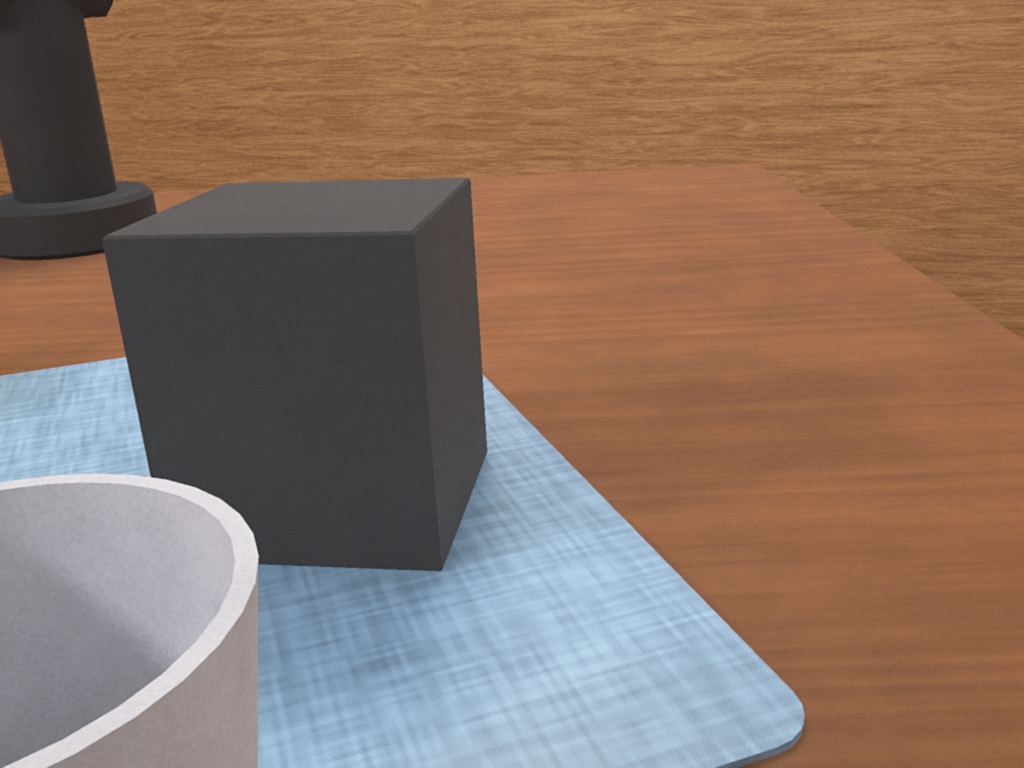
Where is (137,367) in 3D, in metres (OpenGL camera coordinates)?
(-0.100, 0.004, -0.260)

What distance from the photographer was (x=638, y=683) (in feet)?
0.733

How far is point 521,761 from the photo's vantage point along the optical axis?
0.663ft

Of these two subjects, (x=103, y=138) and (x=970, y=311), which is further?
(x=103, y=138)

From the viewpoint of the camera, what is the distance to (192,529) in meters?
0.147

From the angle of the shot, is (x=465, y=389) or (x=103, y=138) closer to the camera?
(x=465, y=389)

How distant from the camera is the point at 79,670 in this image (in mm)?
161

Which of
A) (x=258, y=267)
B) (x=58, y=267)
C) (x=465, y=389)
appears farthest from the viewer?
(x=58, y=267)

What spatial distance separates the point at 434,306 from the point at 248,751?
0.484 ft

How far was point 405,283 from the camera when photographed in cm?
24.0

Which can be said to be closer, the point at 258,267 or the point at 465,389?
the point at 258,267

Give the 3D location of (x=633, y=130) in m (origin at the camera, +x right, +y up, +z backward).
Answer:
(0.361, 0.753, -2.880)

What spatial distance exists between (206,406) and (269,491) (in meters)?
0.029

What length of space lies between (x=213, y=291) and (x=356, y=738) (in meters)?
0.116

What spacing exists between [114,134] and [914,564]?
3.609 m

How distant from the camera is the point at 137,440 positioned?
36.6cm

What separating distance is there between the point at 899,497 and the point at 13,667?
0.249 m

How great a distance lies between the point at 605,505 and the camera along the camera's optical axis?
30.2 centimetres

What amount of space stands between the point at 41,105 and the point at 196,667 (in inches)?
25.39

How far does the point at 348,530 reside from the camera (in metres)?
0.270

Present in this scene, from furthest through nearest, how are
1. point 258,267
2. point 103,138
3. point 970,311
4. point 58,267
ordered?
point 103,138
point 58,267
point 970,311
point 258,267

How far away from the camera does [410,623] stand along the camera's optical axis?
249mm

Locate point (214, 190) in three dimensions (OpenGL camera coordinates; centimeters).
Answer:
(-9.3, 6.1, -30.4)
